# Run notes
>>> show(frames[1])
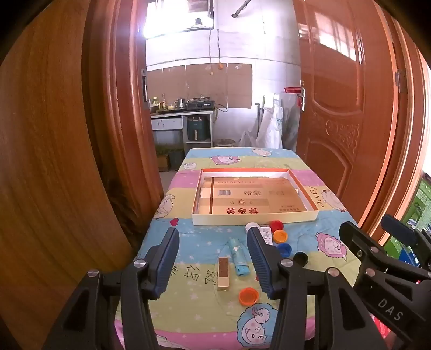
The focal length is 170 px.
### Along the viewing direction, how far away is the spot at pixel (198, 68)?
Roughly 1.79 m

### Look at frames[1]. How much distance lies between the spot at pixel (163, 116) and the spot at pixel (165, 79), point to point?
Roughly 0.76 m

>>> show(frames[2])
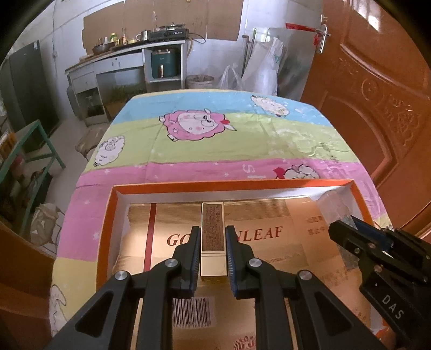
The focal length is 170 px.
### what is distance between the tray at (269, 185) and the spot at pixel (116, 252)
Roughly 0.17 m

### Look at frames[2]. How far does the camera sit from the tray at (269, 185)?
Roughly 0.16 m

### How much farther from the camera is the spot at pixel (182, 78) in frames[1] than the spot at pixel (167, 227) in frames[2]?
1.71 m

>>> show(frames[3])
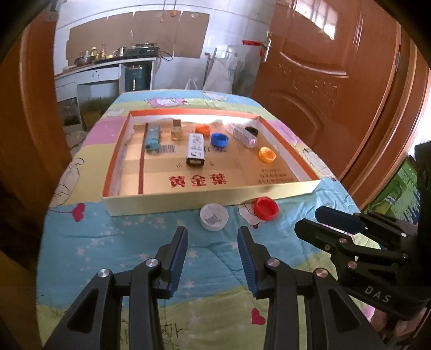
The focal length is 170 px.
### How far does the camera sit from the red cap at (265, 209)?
Roughly 0.20 m

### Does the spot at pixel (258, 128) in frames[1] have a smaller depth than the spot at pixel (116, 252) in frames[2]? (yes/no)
No

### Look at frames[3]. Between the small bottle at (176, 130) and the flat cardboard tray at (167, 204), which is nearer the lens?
The flat cardboard tray

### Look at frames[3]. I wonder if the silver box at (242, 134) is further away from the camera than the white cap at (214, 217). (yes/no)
Yes

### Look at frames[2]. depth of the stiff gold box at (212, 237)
Roughly 0.11 m

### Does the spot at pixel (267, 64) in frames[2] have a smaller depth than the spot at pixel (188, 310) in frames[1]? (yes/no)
No

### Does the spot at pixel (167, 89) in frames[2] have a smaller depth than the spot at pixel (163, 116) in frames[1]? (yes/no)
Yes

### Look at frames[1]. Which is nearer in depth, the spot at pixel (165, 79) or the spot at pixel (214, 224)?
The spot at pixel (214, 224)

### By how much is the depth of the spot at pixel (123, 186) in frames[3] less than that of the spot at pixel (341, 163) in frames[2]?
0.06 m

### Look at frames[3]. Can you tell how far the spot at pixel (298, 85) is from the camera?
Roughly 0.62 m

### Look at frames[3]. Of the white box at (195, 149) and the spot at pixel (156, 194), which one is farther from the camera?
The white box at (195, 149)

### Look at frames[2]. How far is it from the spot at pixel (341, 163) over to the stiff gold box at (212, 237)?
Roughly 0.29 m

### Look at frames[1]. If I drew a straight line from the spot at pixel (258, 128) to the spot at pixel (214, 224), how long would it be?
Roughly 2.00 m

